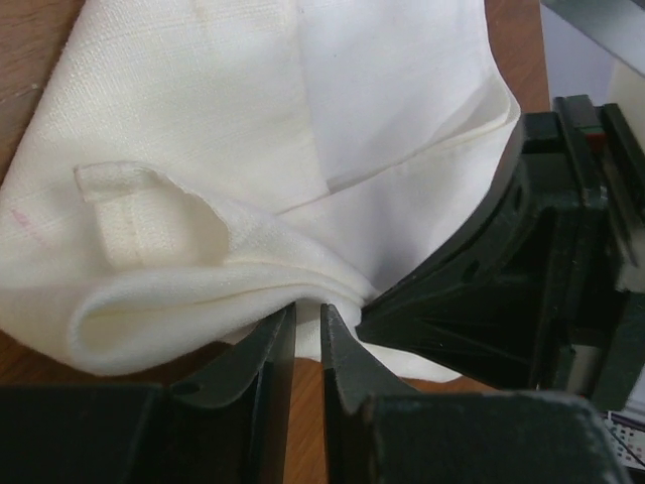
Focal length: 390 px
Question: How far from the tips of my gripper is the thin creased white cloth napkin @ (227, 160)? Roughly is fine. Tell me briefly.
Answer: About 6 cm straight-line.

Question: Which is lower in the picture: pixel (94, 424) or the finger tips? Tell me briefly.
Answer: Pixel (94, 424) is lower in the picture.

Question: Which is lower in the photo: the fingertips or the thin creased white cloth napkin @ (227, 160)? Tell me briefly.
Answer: In the photo, the fingertips appear lower than the thin creased white cloth napkin @ (227, 160).

